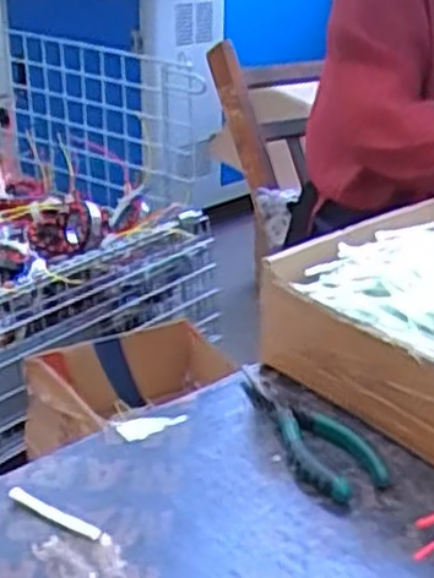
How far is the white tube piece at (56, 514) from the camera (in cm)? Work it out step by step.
Edges: (9, 490), (101, 538)
Physical size ≈ 6.3 cm
Size in pixels = √((101 - 9)² + (538 - 490)²) = 104 px
Focal length ≈ 850 px
Depth = focal length · physical size / size in pixels = 850 · 6.3 / 104 = 51.5 cm
